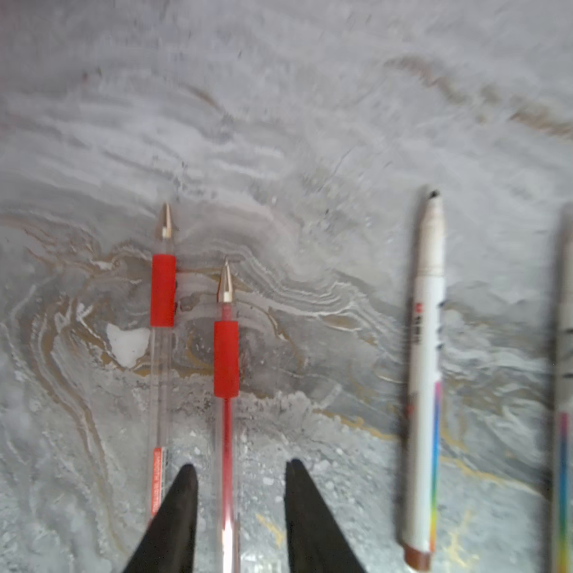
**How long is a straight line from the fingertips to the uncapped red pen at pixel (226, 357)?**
0.048 m

